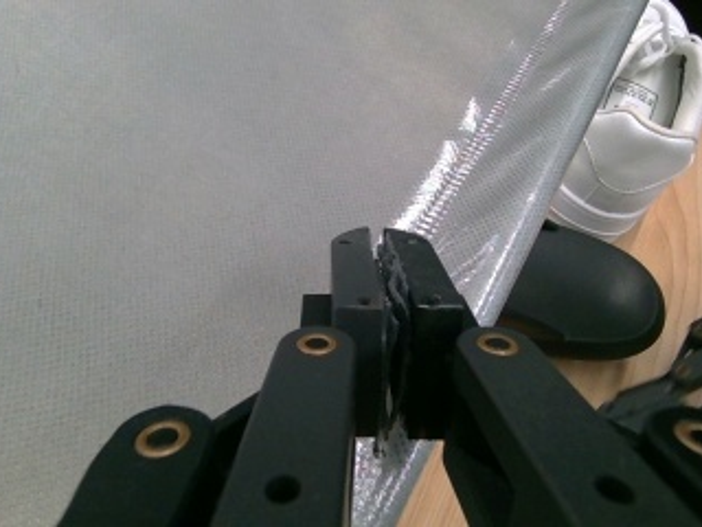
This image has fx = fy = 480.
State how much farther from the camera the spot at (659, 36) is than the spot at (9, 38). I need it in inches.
8.9 inches
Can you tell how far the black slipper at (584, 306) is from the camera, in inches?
11.4 inches
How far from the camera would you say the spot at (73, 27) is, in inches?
5.3 inches
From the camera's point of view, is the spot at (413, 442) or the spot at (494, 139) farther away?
the spot at (494, 139)
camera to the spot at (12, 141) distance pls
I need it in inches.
4.8 inches
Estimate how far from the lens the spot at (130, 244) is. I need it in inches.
4.8 inches
